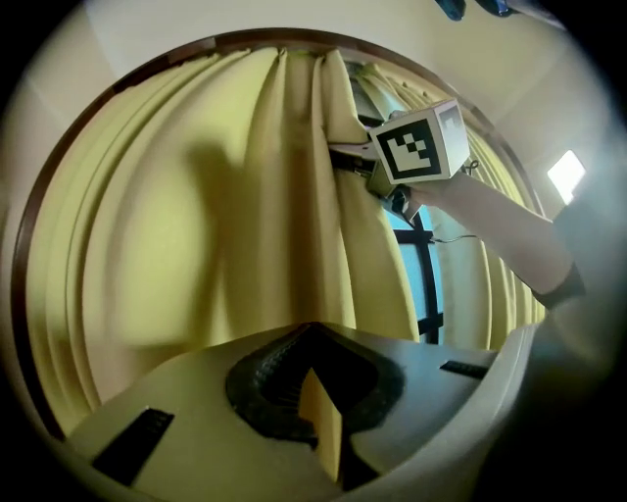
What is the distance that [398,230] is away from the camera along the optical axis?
38.7 cm

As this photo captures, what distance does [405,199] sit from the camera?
192 millimetres

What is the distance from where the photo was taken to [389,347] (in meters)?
0.062

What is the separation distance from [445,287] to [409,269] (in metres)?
0.107

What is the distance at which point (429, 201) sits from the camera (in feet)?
0.567

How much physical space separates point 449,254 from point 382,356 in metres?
0.354

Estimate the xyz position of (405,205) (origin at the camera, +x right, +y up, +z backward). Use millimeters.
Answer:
(139, 66, -197)

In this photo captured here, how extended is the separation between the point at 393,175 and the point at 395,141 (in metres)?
0.037

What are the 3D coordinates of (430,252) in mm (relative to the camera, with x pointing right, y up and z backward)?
(361, -11, -383)

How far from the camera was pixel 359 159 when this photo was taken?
183mm

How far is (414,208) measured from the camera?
197 mm

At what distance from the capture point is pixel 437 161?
105 millimetres

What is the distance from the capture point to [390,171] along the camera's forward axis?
14.5 centimetres

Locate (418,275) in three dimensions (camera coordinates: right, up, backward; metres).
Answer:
(0.301, -0.074, -0.364)

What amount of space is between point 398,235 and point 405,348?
388 millimetres

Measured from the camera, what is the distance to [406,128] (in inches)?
4.17
